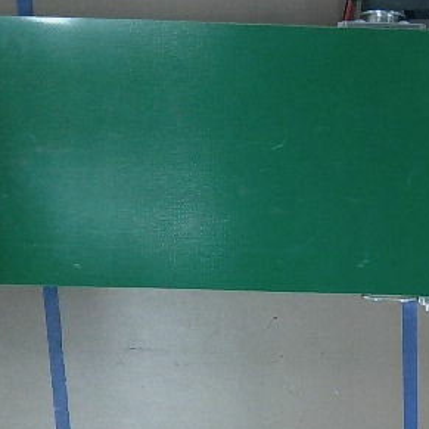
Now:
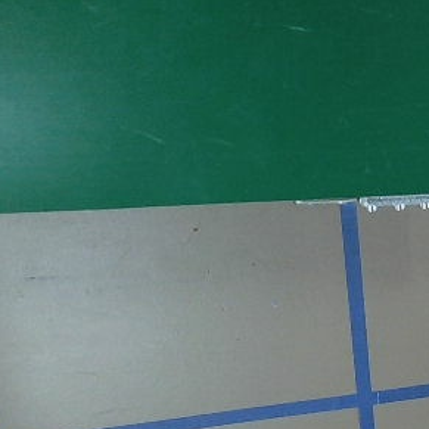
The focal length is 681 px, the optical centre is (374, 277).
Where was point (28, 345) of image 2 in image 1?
[120, 408]
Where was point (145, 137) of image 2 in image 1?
[245, 234]
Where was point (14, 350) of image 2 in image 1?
[107, 411]
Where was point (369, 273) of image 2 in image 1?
[424, 370]
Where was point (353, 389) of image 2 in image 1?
out of view
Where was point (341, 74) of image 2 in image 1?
[411, 193]
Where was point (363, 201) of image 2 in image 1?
[421, 300]
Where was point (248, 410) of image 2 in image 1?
out of view
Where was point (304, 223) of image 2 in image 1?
[369, 320]
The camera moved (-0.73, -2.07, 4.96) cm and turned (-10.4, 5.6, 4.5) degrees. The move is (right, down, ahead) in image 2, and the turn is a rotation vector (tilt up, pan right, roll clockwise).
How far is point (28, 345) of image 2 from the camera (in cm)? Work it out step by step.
Same point in image 1: (120, 408)
Lens distortion: small
With the camera's turn undone = (120, 408) rotated by (10.4, -5.6, -4.5) degrees = (54, 308)
Shift in y = 308 - 345 = -37 px
Pixels from centre = 308 - 277 = 31 px
Depth = (focal length * move down - pixels from centre * move ahead) / shift = (681 * (-2.07) - 31 * 4.96) / (-37) = (-1409.67 - 153.76) / (-37) = -1563.43 / (-37) = 42.3 cm
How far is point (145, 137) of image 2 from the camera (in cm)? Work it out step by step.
Same point in image 1: (245, 234)
Lens distortion: small
With the camera's turn undone = (245, 234) rotated by (10.4, -5.6, -4.5) degrees = (162, 118)
Shift in y = 118 - 137 = -19 px
Pixels from centre = 118 - 277 = -159 px
Depth = (focal length * move down - pixels from centre * move ahead) / shift = (681 * (-2.07) - (-159) * 4.96) / (-19) = (-1409.67 - (-788.64)) / (-19) = -621.03 / (-19) = 32.7 cm
